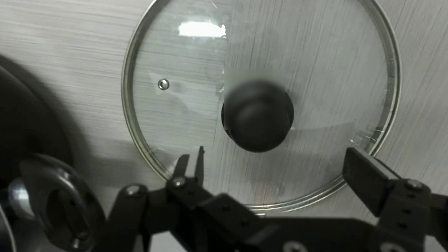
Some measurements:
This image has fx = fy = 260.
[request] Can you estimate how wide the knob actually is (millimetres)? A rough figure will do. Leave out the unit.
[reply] 69
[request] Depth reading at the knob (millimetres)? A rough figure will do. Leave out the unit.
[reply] 206
